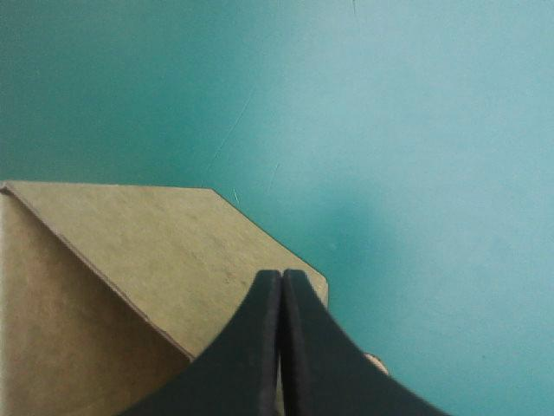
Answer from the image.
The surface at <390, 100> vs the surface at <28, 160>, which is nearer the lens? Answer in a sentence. That's the surface at <390, 100>.
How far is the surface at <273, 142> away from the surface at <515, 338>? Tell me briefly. Close to 0.198 m.
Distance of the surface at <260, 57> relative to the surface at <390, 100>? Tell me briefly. Roughly 0.095 m in a straight line.
